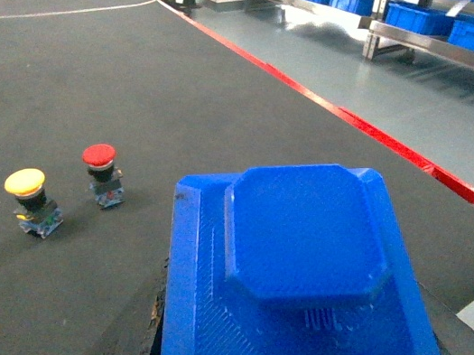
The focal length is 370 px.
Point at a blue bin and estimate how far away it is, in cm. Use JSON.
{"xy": [253, 276], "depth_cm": 6.0}
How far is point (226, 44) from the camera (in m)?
1.03
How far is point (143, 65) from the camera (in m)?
0.90
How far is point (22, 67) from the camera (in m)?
0.87
